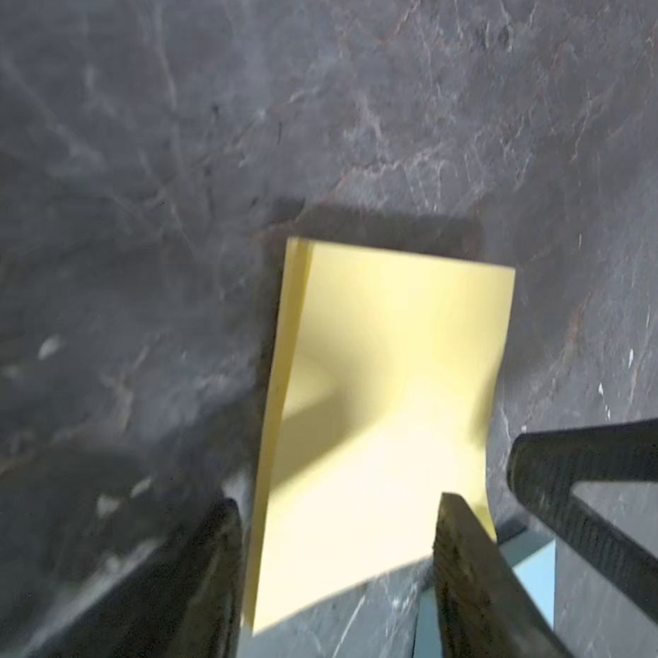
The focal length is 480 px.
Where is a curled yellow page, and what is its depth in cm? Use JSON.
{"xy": [389, 347], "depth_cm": 11.3}
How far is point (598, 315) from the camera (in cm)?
22.5
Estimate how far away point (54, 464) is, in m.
0.070
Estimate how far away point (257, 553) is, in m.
0.098
